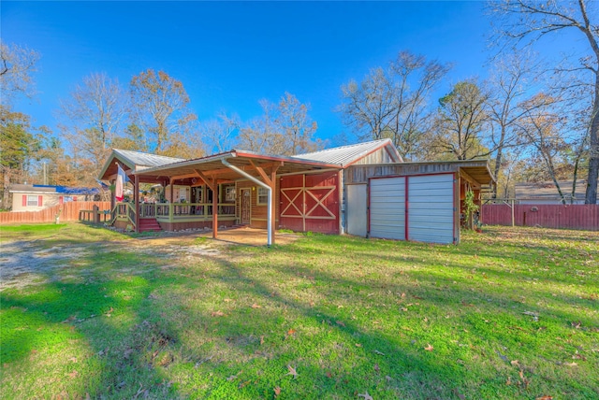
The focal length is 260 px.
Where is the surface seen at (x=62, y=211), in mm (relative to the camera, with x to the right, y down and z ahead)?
(-18036, 889, 20047)

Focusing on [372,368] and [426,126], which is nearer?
[372,368]

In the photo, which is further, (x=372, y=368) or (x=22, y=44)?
(x=22, y=44)

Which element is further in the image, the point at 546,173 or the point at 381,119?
the point at 381,119

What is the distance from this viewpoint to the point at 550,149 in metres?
13.1

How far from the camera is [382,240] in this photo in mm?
9711

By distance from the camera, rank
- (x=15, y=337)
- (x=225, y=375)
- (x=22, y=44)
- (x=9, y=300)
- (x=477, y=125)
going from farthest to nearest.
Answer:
(x=477, y=125) → (x=22, y=44) → (x=9, y=300) → (x=15, y=337) → (x=225, y=375)

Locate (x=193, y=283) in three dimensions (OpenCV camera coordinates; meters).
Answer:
(-1.84, 1.45, 4.57)

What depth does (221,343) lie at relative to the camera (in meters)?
2.65

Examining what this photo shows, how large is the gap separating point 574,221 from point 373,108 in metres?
16.2

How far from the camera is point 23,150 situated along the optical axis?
29516 mm

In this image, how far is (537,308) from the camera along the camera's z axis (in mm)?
3484

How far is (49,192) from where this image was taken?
24375mm

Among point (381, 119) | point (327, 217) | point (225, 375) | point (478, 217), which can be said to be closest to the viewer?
point (225, 375)

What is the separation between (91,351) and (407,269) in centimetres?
518

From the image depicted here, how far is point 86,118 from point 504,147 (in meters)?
33.2

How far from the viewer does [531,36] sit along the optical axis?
12.6 metres

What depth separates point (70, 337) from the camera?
9.10 feet

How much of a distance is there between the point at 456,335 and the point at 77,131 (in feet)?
98.5

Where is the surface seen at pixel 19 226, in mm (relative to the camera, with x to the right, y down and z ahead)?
(-16276, 1549, 15312)

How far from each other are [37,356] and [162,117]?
27.0 metres

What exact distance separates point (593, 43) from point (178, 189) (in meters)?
22.6

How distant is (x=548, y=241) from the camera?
9.52 meters
